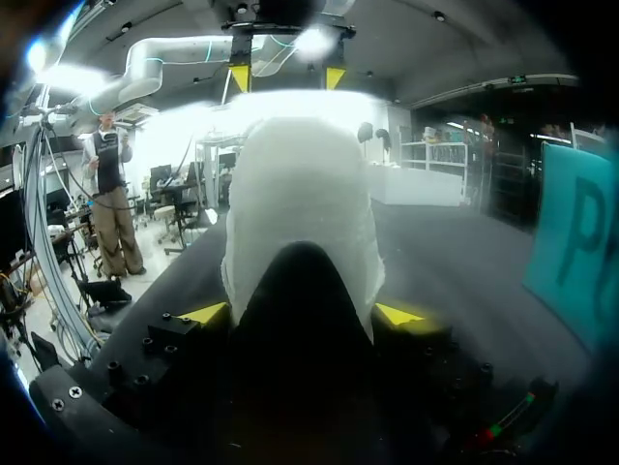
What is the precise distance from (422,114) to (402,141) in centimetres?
100.1

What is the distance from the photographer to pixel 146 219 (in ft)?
11.435

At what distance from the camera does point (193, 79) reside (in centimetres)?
313.3

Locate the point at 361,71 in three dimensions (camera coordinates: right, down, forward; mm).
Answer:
(1418, -3997, 3663)

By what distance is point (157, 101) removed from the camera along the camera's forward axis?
324.2 cm

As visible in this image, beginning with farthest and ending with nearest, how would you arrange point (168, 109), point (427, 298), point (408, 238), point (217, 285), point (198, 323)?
point (168, 109) → point (408, 238) → point (217, 285) → point (427, 298) → point (198, 323)

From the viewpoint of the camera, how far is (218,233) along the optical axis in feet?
1.036

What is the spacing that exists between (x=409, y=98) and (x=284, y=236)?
5.694 metres

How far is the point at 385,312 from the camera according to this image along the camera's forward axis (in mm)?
93

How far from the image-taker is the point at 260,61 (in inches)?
6.63

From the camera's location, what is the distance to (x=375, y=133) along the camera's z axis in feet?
14.518

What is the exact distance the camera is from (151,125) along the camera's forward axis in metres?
3.451

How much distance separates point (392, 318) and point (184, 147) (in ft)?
16.789

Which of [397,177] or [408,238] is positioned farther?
[397,177]

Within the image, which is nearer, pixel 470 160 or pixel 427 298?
pixel 427 298

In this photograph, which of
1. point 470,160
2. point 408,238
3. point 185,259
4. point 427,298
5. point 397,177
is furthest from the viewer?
point 470,160

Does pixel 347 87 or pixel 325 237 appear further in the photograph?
pixel 347 87

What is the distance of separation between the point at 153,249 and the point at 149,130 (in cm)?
358.0

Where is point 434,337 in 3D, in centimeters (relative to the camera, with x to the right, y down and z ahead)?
(5.1, 4.0, 6.0)

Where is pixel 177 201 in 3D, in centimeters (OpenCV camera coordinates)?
(-145.3, -38.0, 202.3)

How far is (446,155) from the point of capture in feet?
9.487

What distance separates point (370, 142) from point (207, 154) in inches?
157.56

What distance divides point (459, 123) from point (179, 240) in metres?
5.844
